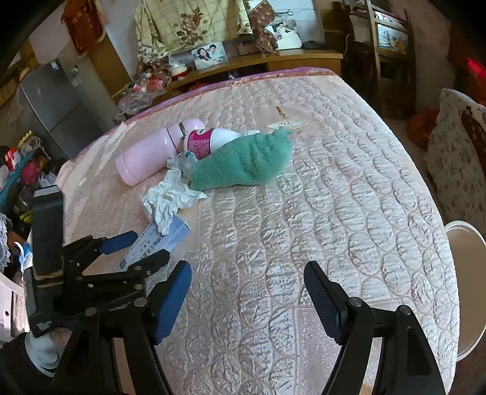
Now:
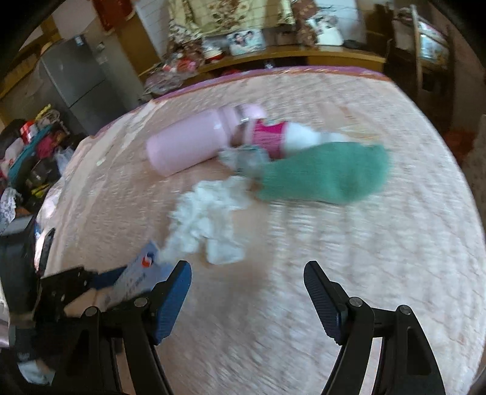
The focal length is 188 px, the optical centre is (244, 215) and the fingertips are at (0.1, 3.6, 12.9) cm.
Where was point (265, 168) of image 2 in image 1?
[193, 166]
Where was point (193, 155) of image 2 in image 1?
[151, 165]
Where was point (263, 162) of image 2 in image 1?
[193, 163]
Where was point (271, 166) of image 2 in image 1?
[196, 164]
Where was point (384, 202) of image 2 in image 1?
[300, 177]
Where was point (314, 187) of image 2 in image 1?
[228, 174]
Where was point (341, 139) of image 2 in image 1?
[252, 133]
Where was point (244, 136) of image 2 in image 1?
[183, 146]
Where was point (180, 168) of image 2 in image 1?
[143, 178]
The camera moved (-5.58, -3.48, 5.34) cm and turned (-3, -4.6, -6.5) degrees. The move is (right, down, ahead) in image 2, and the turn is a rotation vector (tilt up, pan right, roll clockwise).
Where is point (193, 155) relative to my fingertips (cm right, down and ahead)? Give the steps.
In image 1: (151, 165)
Lens distortion: too large to triangulate
Depth ≈ 23.1 cm
Right of the camera ≈ -6.7 cm
Down from the camera ≈ -7.9 cm
Offset = (right, down, depth) - fingertips = (-6.7, -7.9, 23.1) - (0.1, 3.6, 12.9) = (-6.8, -11.5, 10.2) cm
Would closing now pinch that exact spot? no
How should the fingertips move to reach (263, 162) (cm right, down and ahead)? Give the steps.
In image 1: (193, 163)
Lens distortion: small
Corrected for the turn = (193, 163) rotated by (3, 4.6, 6.5) degrees = (215, 149)
Shift in x = 215 - 263 = -48 px
Pixels from centre = 215 - 244 = -29 px
Depth = (focal length × move right - pixels from centre × move ahead) / shift = (188 × (-5.58) - (-29) × 5.34) / (-48) = (-1049.04 - (-154.86)) / (-48) = -894.18 / (-48) = 18.6 cm
Right of the camera ≈ 1.9 cm
Down from the camera ≈ -5.4 cm
Offset = (right, down, depth) - fingertips = (1.9, -5.4, 18.6) - (0.1, 3.6, 12.9) = (1.8, -9.0, 5.7) cm
Would closing now pinch that exact spot? no
